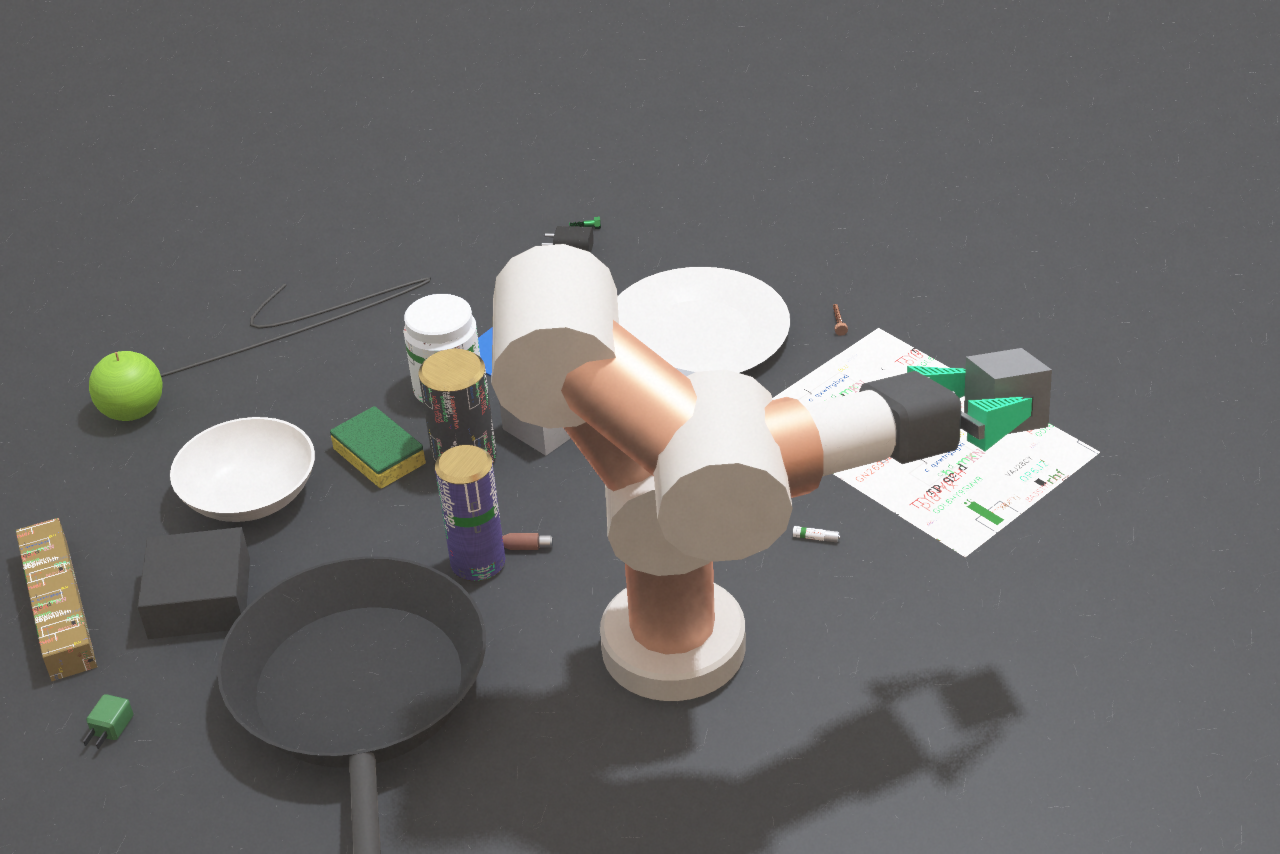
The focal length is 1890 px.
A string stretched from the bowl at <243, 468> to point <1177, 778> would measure 0.96 metres.
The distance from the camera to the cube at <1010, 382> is 1.52 metres.
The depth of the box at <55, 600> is 1.77 metres.
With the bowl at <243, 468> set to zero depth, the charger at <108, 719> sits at -0.27 metres.
